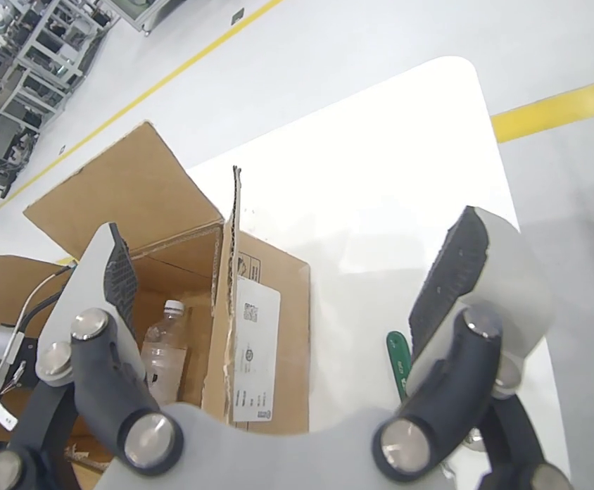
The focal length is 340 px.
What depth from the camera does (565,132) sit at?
87.1 centimetres

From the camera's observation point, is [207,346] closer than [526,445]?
No

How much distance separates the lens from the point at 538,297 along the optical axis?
78 millimetres

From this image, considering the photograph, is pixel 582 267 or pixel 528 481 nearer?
pixel 528 481

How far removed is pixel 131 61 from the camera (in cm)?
318.9

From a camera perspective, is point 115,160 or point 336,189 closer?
point 115,160

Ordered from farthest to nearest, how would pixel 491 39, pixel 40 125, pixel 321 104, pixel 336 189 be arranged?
pixel 40 125
pixel 321 104
pixel 491 39
pixel 336 189

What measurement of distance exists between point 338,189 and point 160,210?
0.238 metres

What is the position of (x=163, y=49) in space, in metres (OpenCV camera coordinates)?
(-1.192, -1.708, 2.764)

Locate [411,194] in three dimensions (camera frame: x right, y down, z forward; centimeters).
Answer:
(13.5, -6.0, 40.8)

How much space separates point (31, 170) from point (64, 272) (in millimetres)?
4823

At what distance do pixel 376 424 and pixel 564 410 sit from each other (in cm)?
93.2

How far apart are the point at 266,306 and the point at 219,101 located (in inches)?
72.67

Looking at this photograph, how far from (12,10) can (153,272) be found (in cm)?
534.6

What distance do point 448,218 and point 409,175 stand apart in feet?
0.250

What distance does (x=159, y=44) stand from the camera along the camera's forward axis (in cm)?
287.3

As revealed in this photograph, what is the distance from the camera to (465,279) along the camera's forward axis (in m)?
0.086

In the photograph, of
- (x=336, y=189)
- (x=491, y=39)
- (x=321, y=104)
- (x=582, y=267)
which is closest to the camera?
(x=336, y=189)

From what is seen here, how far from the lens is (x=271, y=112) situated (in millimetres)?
1617

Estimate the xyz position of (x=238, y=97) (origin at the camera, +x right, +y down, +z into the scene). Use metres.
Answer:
(-0.342, -0.822, 1.825)

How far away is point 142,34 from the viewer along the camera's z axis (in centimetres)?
326.0

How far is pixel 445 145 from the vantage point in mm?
399

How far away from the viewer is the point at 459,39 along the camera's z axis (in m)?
1.137
